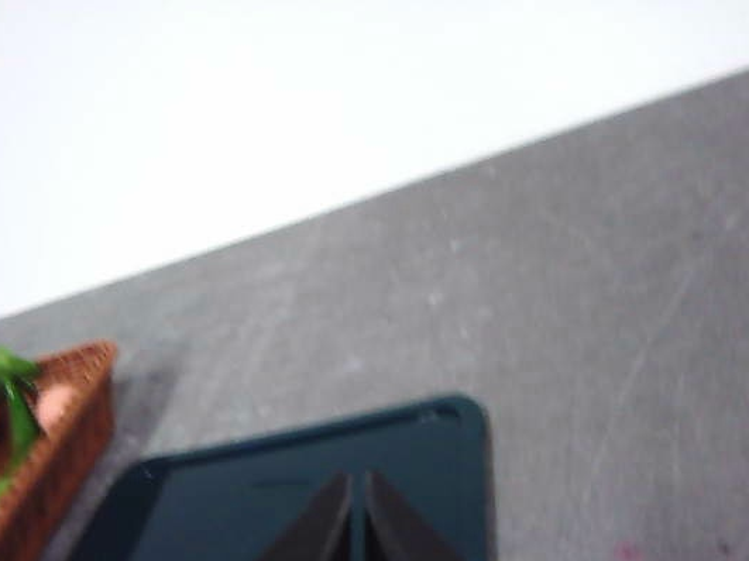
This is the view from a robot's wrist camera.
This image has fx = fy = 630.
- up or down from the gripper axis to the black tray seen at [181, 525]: down
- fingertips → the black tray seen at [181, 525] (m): 0.302
